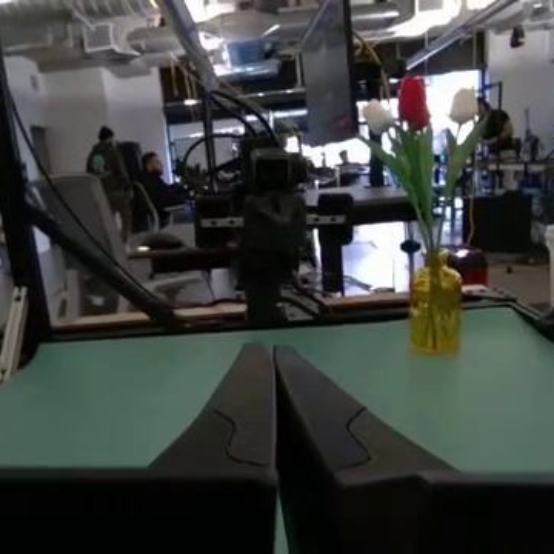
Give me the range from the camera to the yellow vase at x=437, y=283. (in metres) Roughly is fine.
0.62 m
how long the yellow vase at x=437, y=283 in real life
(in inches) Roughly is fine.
5 in
